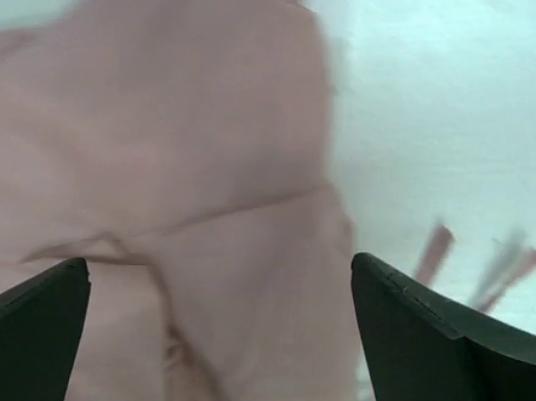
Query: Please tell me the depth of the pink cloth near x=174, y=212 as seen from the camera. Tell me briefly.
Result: 0.263 meters from the camera.
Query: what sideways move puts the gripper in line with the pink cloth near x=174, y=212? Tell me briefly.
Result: That's 0.029 meters left.
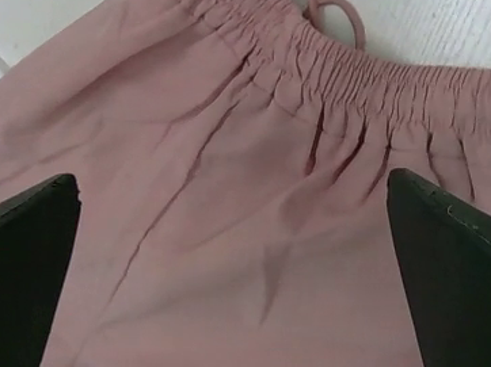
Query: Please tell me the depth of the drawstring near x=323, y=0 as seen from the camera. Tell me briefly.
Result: 0.316 meters from the camera.
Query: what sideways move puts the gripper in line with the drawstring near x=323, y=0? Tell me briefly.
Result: That's 0.049 meters right.
